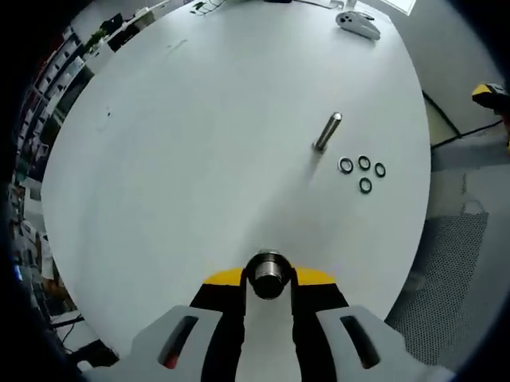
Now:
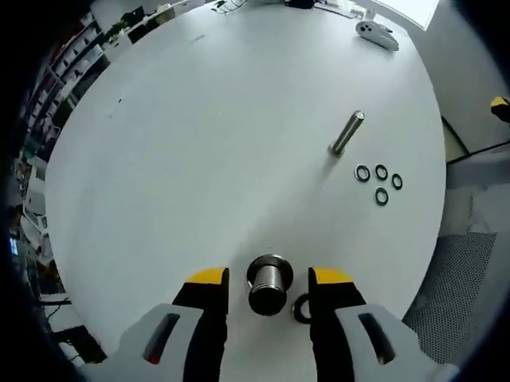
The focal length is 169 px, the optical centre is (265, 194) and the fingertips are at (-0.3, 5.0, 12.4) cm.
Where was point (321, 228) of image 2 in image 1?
[310, 221]
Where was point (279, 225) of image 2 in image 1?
[271, 221]
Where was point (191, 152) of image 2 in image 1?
[184, 159]
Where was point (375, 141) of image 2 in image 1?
[358, 133]
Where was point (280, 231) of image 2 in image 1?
[272, 227]
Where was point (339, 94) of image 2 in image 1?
[321, 90]
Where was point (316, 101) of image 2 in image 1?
[299, 99]
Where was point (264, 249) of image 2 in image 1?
[260, 246]
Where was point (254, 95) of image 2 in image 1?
[239, 98]
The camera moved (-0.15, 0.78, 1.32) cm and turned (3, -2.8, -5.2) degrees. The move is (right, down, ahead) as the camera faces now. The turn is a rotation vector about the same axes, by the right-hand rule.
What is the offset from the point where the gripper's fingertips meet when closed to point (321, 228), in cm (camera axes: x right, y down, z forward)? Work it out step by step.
In image 1: (310, 221)
Lens distortion: small
Corrected for the turn = (310, 221) rotated by (-3, 2.8, 5.2) degrees = (316, 235)
Parallax in y = 235 − 228 = 7 px, too small to triangulate
Depth ≈ 14.5 cm
Right of the camera ≈ 5.1 cm
Down from the camera ≈ 3.2 cm
Offset = (right, down, depth) − fingertips = (5.1, 3.2, 14.5) − (-0.3, 5.0, 12.4) = (5.4, -1.8, 2.1) cm
Would closing now pinch that exact spot? no
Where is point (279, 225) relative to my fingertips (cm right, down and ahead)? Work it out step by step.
In image 1: (271, 221)
Lens distortion: small
Corrected for the turn = (271, 221) rotated by (-3, 2.8, 5.2) degrees = (276, 231)
Parallax in y = 231 − 225 = 6 px, too small to triangulate
Depth ≈ 14.8 cm
Right of the camera = (x − centre x) × depth / focal length = (279 − 265) × 14.8 / 169 = 1.2 cm
Down from the camera = (y − centre y) × depth / focal length = (225 − 194) × 14.8 / 169 = 2.7 cm
Offset = (right, down, depth) − fingertips = (1.2, 2.7, 14.8) − (-0.3, 5.0, 12.4) = (1.5, -2.3, 2.4) cm
Would closing now pinch that exact spot? no
